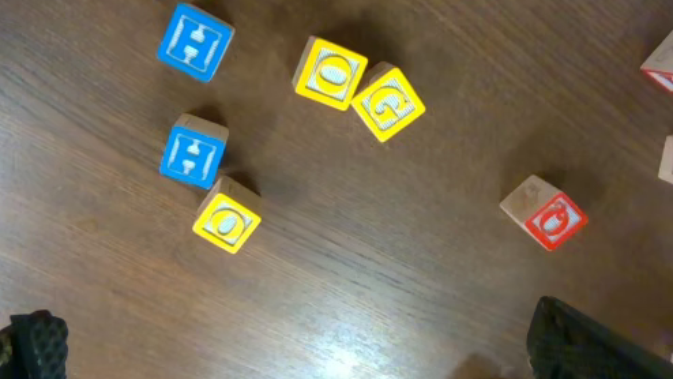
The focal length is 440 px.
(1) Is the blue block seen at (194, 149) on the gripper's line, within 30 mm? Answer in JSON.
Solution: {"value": false}
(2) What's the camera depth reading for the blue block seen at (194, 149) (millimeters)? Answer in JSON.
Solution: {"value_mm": 243}
